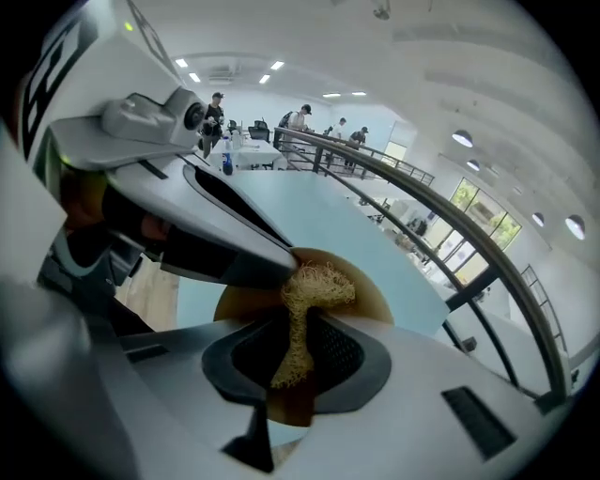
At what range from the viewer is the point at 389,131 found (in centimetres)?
377.8

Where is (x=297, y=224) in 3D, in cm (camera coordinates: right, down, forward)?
(-1.1, -6.4, 56.4)

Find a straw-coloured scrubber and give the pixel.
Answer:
(314, 282)

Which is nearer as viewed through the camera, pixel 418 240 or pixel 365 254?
pixel 365 254

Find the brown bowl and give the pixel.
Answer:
(370, 291)

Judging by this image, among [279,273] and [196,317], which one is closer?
[279,273]

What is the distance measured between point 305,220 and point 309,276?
1.646 ft

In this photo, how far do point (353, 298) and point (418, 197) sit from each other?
2.340 ft

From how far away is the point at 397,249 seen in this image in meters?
0.556

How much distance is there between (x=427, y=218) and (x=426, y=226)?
1.292ft

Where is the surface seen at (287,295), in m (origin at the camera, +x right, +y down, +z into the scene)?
(-0.009, 0.042, 0.103)

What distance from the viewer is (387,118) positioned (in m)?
3.482

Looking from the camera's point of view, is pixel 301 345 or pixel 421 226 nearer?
pixel 301 345

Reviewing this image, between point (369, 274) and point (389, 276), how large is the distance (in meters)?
0.082

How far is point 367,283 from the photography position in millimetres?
97

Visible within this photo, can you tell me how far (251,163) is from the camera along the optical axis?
147.0cm

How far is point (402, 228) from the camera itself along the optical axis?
2.141ft

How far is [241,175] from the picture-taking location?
839mm

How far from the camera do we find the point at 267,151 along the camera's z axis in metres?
1.508
